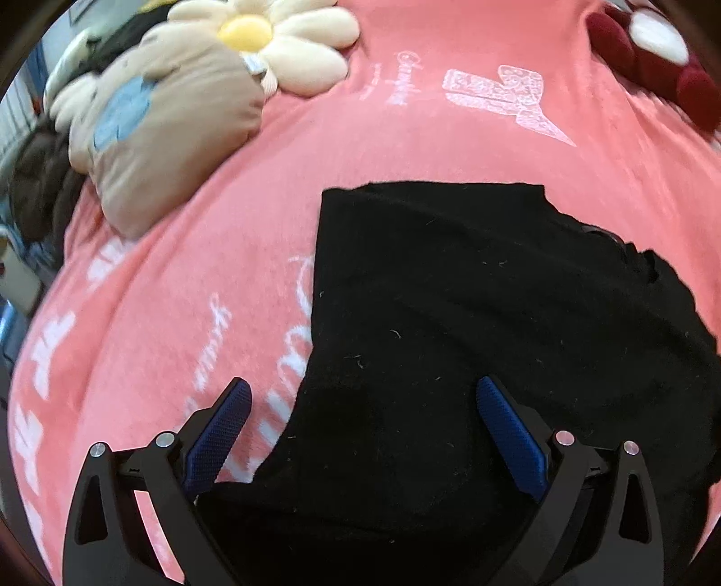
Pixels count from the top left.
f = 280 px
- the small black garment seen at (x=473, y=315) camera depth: 12 cm.
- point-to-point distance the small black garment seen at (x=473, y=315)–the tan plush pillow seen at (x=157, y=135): 33 cm.
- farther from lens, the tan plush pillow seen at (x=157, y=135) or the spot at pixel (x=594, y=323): The tan plush pillow seen at (x=157, y=135).
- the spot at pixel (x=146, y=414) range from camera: 12 cm.
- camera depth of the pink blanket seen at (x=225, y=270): 17 cm.
